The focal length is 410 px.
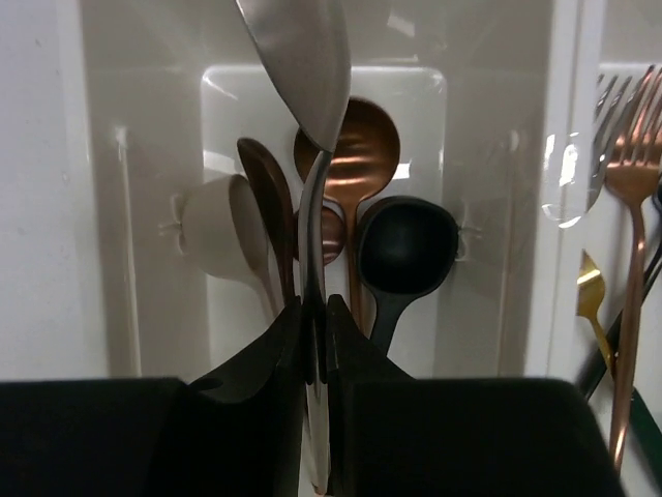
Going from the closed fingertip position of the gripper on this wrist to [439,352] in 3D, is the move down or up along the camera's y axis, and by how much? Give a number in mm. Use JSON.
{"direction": "down", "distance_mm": 32}

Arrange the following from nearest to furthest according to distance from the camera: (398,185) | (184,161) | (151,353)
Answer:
(151,353)
(184,161)
(398,185)

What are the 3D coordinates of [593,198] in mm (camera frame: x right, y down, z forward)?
(128, -26, 199)

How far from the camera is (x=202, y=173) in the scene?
203 mm

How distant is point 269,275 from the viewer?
0.645ft

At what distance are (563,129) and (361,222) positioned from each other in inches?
3.66

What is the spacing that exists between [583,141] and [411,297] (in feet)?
0.316

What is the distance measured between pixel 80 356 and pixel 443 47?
241 mm

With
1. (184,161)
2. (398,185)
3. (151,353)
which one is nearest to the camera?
(151,353)

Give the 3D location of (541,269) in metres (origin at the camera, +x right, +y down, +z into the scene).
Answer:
(0.062, 0.005, 0.120)

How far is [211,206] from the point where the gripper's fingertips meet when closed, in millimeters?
61

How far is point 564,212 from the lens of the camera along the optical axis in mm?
118

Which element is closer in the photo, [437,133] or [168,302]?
[168,302]

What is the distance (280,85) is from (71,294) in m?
0.185

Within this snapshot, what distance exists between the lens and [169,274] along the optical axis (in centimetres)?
16.9

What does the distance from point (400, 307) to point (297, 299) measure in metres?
0.067

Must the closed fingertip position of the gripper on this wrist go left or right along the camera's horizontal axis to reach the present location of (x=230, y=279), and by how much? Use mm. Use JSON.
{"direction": "left", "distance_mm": 40}

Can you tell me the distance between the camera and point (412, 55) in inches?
7.21

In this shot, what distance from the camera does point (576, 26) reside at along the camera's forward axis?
0.110 m

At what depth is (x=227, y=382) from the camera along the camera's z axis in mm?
73

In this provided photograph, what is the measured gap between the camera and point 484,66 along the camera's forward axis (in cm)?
15.1

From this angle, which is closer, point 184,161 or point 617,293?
point 184,161

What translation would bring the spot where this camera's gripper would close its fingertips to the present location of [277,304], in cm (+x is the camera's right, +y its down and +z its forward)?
(-2.2, 0.7, 5.5)

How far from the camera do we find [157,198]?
0.157 metres

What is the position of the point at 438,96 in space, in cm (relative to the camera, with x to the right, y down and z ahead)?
(5.1, -7.5, 19.7)

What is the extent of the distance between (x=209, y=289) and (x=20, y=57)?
0.481ft

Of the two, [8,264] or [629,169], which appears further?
[8,264]
